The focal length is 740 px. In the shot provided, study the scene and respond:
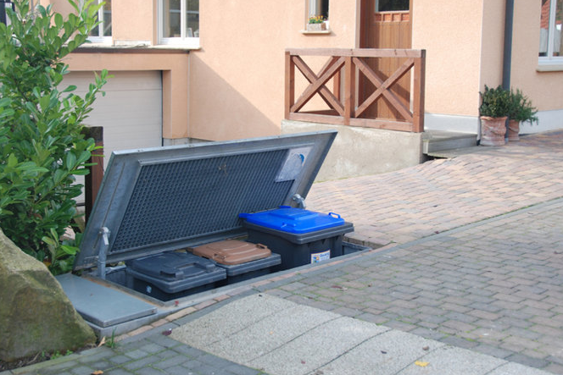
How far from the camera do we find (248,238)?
6.31m

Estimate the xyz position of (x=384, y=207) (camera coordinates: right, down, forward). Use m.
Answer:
(1.12, 0.22, 7.98)

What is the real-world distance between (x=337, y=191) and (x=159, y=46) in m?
8.84

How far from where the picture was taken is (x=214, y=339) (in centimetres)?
439

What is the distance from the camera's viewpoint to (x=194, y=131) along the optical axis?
16.2 meters

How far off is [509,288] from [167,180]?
2.58 metres

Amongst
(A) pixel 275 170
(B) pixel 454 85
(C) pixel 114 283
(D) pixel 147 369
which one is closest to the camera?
(D) pixel 147 369

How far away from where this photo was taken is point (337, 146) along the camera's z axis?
1146 cm

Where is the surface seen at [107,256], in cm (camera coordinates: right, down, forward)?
(-130, 51, 551)

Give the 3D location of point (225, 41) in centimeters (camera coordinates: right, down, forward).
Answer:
(-115, -298, 1508)

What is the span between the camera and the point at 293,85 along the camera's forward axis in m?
12.3

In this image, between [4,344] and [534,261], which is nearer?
[4,344]

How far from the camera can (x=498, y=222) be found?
7.15 m

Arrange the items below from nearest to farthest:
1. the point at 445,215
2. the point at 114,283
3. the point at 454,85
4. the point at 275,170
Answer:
the point at 114,283
the point at 275,170
the point at 445,215
the point at 454,85

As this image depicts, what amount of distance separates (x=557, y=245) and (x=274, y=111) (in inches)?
340

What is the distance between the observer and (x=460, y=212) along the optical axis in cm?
763

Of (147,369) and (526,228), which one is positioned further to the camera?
(526,228)

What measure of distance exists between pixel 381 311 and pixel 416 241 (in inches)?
72.9

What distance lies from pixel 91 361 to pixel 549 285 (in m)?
3.19

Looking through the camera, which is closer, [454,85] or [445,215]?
[445,215]

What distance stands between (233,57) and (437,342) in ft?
37.7

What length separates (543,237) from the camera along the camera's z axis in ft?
21.5

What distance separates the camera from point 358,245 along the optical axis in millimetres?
6526
